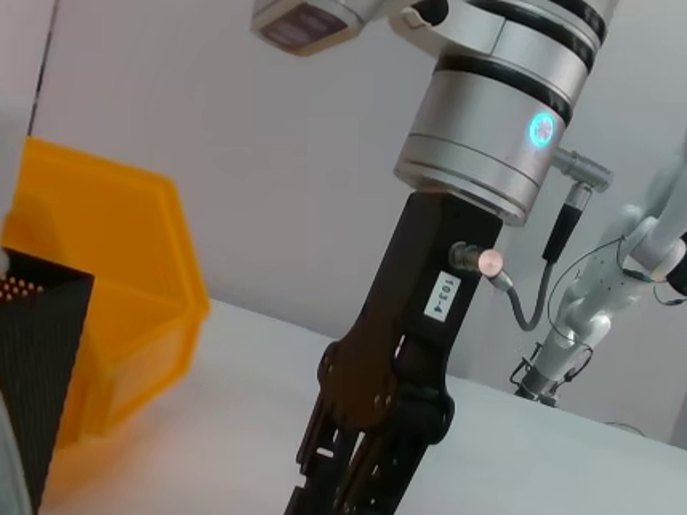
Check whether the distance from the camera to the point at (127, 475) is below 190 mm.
nope
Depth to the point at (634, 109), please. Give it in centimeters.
approx. 235.7 cm
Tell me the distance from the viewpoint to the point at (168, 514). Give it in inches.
approx. 16.1 in
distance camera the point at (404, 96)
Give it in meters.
approx. 0.767 m
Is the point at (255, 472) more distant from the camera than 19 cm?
yep
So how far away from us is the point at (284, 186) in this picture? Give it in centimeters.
approx. 79.2 cm
